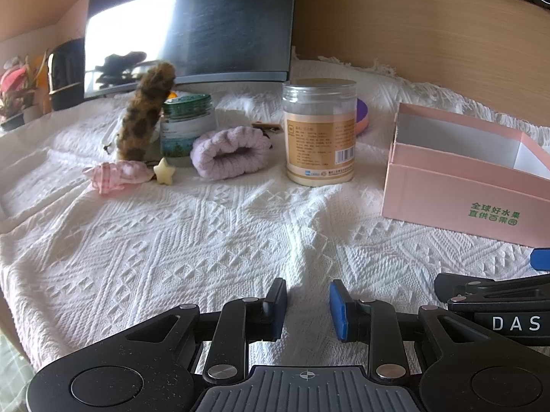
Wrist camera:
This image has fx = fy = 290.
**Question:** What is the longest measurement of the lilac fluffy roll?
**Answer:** It comes to about 93 mm.

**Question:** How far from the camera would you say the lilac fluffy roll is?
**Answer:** Its depth is about 302 mm.

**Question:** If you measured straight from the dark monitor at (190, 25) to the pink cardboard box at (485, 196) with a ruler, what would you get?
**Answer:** Roughly 548 mm.

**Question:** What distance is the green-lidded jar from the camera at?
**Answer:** About 305 mm.

